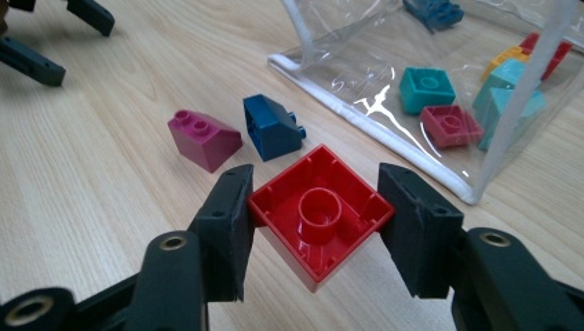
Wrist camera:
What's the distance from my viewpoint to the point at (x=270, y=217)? 9.7 centimetres
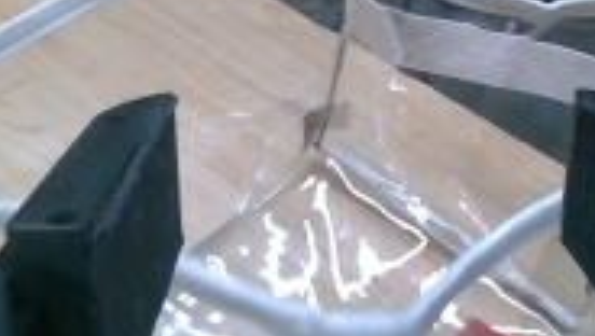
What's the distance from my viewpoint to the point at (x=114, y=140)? 8.5 centimetres
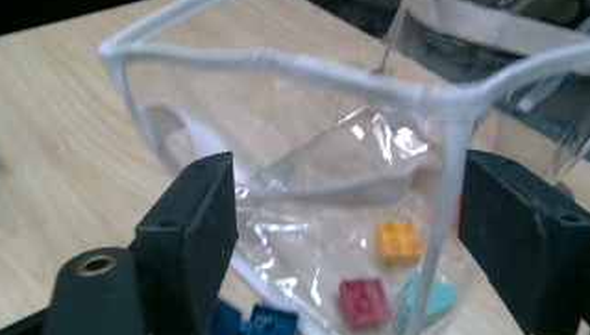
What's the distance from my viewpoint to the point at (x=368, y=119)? 43.5 centimetres
